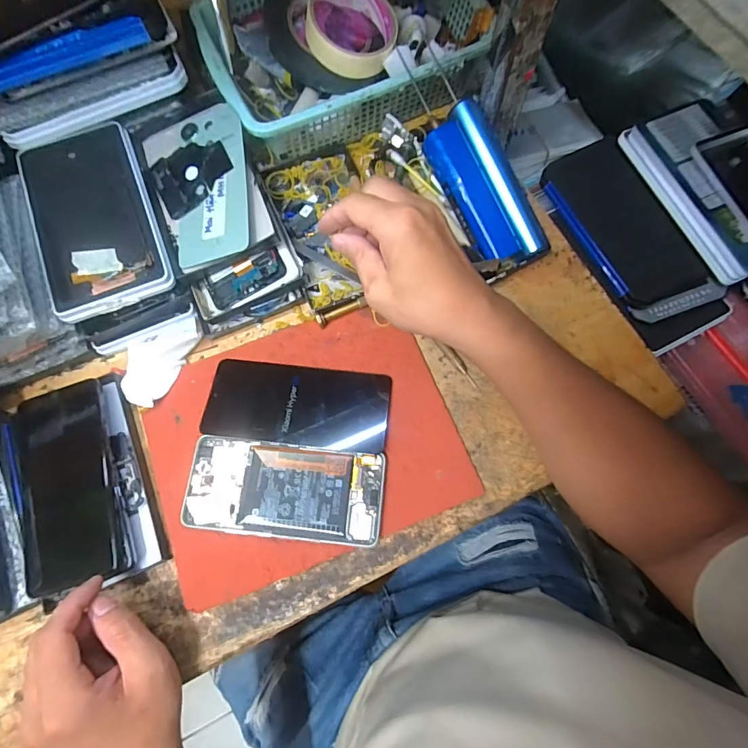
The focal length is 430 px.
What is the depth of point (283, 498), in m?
0.346
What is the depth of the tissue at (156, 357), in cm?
39.3
